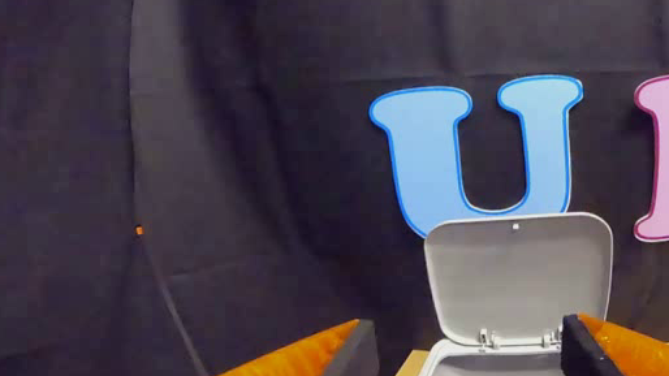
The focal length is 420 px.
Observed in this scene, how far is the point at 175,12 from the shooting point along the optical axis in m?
0.75

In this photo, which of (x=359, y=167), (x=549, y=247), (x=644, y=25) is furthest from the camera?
(x=359, y=167)

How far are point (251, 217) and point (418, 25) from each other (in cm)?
52.1

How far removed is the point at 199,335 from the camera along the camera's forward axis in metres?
0.85

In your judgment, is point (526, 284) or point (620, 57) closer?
point (526, 284)

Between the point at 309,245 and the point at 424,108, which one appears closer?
the point at 424,108

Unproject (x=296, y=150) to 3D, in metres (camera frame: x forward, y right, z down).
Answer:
(0.764, -0.072, -0.076)

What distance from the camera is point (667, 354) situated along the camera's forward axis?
86 mm

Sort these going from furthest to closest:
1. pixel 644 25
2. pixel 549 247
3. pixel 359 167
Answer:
pixel 359 167
pixel 644 25
pixel 549 247

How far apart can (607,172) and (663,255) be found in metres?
0.21

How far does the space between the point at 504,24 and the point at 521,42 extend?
43mm

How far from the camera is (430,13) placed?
59.5 centimetres

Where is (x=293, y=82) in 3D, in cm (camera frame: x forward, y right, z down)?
(73.3, -8.1, -21.0)

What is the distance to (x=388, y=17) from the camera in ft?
2.06

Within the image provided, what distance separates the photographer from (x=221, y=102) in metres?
0.79

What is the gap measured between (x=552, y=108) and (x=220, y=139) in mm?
613

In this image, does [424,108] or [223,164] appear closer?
[424,108]

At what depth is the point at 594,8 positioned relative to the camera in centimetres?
47.8

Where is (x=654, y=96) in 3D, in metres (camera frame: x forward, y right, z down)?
(0.468, 0.466, -0.145)

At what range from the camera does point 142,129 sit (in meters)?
0.77

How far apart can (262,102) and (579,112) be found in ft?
1.84

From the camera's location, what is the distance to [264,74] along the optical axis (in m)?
0.76

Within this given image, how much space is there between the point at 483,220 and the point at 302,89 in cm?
45.7
